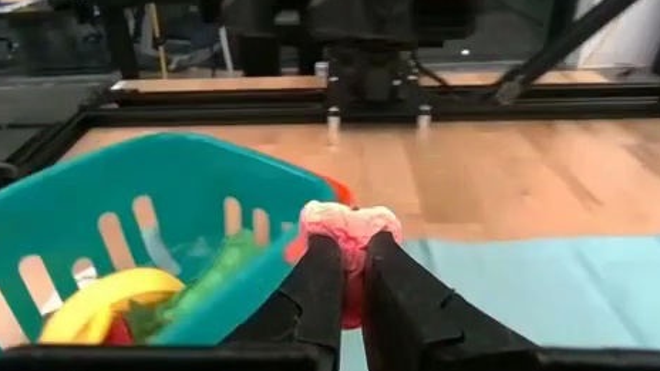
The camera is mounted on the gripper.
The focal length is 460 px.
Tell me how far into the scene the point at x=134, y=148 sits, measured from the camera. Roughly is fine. 30 cm.
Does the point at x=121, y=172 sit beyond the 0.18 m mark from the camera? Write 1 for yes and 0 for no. 1
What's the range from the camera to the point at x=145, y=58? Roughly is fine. 224 cm.
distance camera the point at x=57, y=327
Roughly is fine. 26 cm.
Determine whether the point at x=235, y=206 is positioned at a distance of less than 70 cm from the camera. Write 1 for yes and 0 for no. 1
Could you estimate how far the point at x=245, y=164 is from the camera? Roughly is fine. 31 cm.
